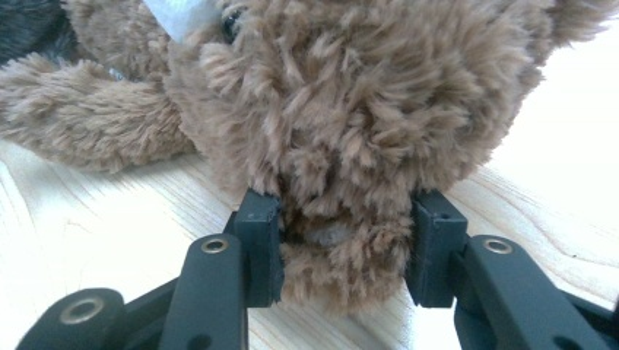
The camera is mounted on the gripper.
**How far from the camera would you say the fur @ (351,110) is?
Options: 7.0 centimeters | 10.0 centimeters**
7.0 centimeters

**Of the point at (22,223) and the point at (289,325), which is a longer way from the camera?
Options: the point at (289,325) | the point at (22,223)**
the point at (22,223)

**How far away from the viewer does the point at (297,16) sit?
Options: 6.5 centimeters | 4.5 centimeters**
6.5 centimeters

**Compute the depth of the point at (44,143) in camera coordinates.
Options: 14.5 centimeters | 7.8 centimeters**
14.5 centimeters

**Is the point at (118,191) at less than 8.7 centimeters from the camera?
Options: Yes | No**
No

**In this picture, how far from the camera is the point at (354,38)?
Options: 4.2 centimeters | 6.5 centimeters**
6.5 centimeters

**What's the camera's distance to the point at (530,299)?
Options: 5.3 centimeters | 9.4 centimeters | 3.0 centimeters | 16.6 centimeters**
5.3 centimeters

